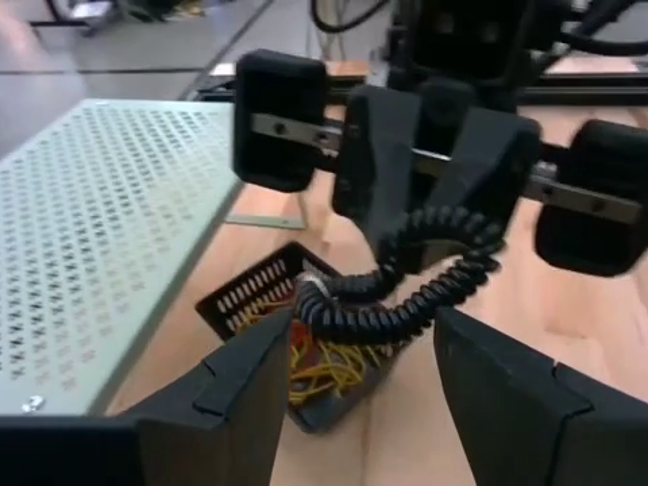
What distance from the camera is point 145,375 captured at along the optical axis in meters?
0.392

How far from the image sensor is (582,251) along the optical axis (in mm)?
187

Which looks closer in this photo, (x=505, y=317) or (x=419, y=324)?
(x=419, y=324)

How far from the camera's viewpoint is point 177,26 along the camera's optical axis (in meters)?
4.036

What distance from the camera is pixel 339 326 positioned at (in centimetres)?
11.5

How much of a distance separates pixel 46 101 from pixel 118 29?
4.817ft

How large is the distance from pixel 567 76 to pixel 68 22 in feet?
15.780

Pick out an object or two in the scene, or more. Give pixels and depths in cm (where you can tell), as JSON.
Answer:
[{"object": "black basket", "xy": [255, 290], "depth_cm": 42.4}, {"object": "black coiled cord", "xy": [417, 313]}]

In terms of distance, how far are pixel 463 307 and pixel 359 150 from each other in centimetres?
27.8

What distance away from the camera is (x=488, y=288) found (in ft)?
1.402

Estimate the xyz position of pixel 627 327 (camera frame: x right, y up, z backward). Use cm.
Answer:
(26.7, -7.4, -37.8)

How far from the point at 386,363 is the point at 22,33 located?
17.917ft

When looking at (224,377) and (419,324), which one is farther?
(419,324)

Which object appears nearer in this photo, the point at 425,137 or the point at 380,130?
the point at 380,130

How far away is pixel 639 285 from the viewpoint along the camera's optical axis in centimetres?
41.1

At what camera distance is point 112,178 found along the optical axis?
34.6cm

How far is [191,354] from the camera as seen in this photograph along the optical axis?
15.92 inches

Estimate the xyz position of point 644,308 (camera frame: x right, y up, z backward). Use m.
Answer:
(0.292, -0.060, -0.391)
